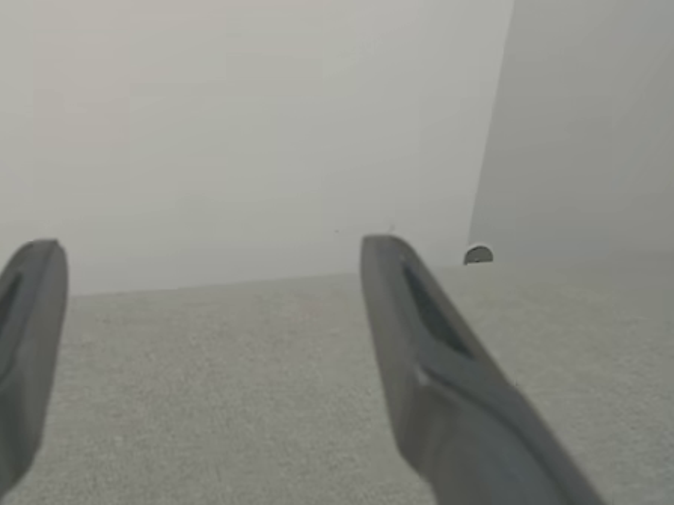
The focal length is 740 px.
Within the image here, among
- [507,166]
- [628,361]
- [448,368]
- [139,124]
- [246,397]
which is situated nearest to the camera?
[448,368]

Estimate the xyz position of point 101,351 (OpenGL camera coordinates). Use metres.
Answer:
(-0.141, -0.060, -0.433)

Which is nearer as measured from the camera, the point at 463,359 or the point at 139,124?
the point at 463,359

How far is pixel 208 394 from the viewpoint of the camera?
0.401m

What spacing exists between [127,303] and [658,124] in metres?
0.778

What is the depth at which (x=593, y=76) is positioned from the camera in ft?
3.072

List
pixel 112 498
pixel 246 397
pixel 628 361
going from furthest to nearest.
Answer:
pixel 628 361 → pixel 246 397 → pixel 112 498

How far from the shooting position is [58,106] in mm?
644

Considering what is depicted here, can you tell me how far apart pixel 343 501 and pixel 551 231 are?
0.743 meters

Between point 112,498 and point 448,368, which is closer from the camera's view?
point 448,368

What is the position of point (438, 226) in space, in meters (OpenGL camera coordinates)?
(0.112, 0.030, -0.871)

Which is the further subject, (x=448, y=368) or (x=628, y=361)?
(x=628, y=361)

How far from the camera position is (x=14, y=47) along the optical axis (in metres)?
0.606

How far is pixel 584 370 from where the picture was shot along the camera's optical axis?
1.567 feet

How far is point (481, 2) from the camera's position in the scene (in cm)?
77.0

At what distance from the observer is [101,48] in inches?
25.12

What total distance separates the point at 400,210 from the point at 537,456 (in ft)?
2.530

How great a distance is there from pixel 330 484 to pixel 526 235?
28.13 inches

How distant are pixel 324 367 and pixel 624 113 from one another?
0.696 metres

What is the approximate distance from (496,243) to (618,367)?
1.697 ft

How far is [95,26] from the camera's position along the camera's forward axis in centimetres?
62.8

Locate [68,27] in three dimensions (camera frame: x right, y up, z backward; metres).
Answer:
(-0.238, 0.200, -0.619)

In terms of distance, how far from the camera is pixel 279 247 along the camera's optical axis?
0.802 metres
